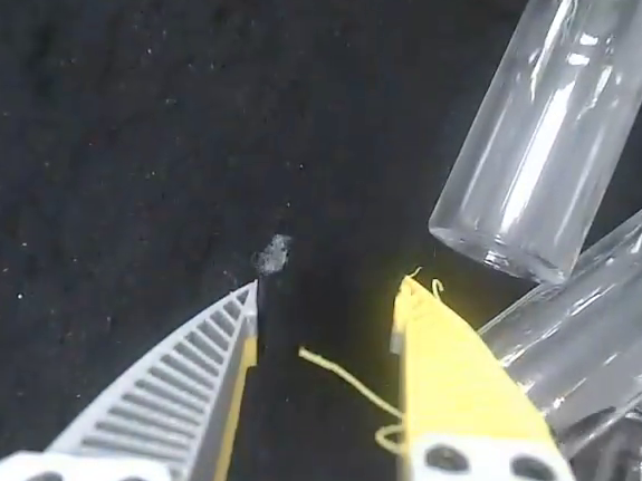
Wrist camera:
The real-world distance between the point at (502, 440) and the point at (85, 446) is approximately 6.4 cm.
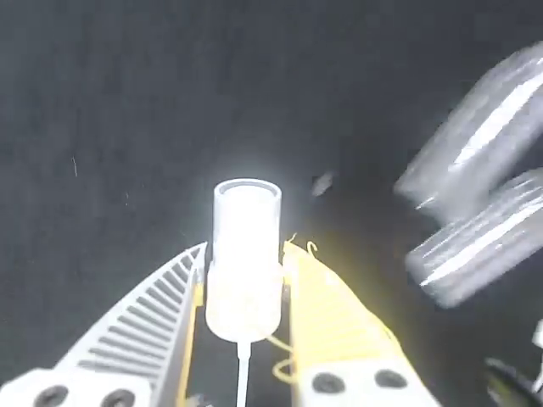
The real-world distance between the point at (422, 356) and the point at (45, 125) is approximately 29.2 cm.
